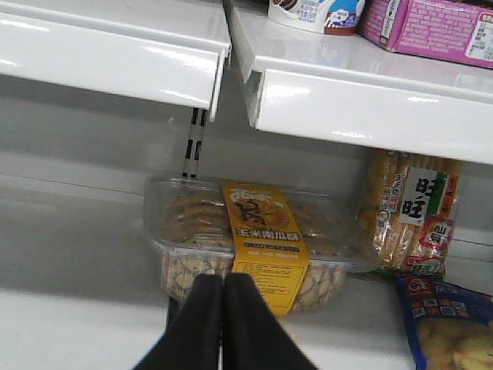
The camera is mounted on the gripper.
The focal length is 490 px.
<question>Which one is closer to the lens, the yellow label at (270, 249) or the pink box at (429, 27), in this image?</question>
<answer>Closer: the pink box</answer>
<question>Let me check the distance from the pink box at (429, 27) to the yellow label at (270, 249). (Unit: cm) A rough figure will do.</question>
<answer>Around 24 centimetres.</answer>
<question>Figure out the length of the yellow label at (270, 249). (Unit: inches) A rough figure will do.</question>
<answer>Around 6 inches, longest side.</answer>
